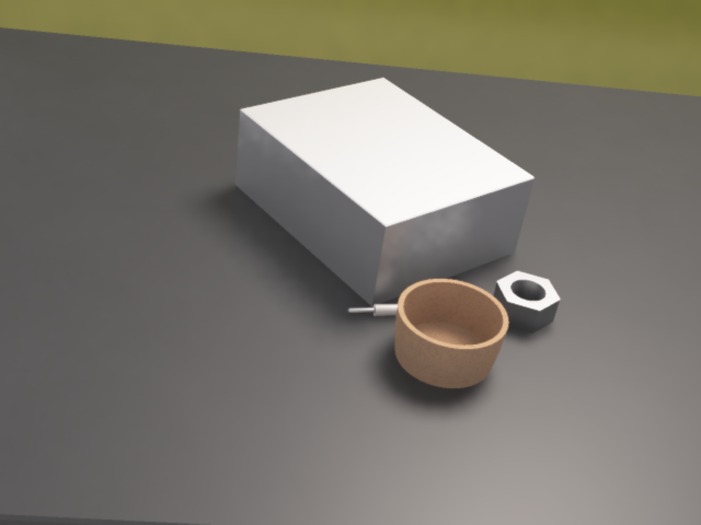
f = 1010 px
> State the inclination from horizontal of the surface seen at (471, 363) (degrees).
86
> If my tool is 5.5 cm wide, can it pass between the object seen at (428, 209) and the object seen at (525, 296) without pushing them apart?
No.
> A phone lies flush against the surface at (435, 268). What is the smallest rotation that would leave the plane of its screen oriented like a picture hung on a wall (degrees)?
0
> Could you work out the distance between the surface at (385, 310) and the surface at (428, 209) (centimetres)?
7.4
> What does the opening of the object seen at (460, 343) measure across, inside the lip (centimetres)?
6.4
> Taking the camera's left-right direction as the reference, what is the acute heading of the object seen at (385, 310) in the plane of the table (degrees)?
11
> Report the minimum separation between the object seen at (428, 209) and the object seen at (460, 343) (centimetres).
2.7
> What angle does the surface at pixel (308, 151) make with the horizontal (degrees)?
0
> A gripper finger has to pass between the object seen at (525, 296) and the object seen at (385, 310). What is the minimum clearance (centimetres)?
5.9
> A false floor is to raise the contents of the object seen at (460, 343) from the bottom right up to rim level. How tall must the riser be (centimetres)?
3.2
